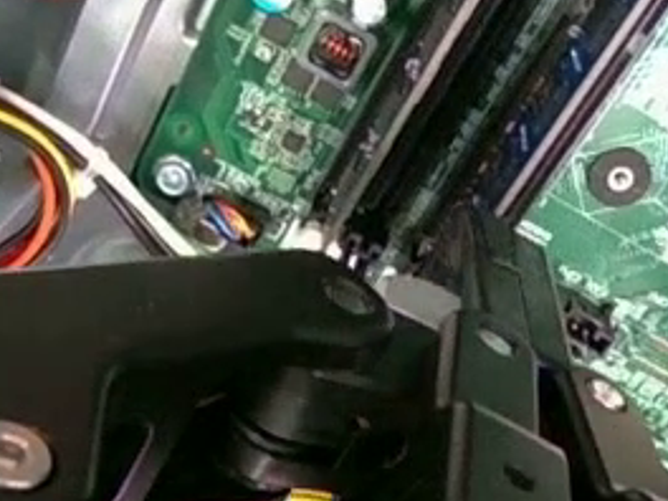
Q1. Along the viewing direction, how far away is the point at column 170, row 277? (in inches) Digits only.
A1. 4.2

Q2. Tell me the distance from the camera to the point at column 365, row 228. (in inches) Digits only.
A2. 7.4

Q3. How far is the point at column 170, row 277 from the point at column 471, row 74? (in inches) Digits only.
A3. 3.5

